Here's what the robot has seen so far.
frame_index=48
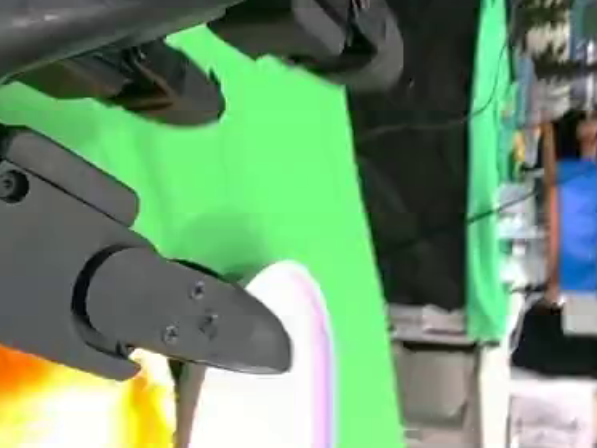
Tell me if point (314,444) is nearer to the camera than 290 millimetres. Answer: No
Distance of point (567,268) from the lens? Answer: Around 1199 millimetres
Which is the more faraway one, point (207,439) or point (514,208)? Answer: Point (514,208)
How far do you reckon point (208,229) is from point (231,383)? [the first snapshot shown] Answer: Around 85 millimetres
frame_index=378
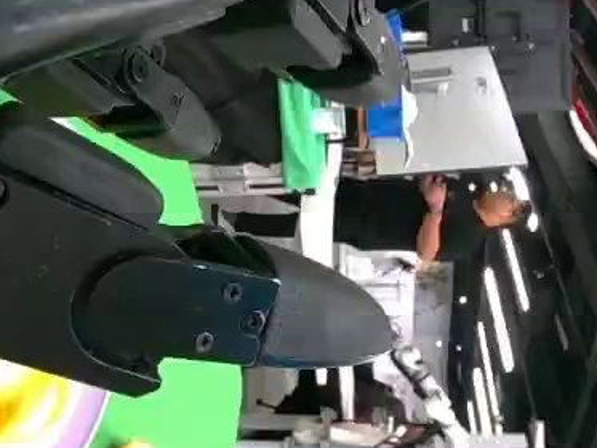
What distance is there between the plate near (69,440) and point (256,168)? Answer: Around 894 millimetres
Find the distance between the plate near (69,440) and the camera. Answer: Around 366 millimetres
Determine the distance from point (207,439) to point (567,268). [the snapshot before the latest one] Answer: Around 1033 millimetres
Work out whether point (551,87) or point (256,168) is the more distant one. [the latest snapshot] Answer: Point (551,87)
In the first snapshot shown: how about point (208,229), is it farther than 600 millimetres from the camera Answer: No
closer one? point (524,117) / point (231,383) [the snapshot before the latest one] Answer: Point (231,383)
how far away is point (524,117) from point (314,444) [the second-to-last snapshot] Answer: Around 1247 millimetres
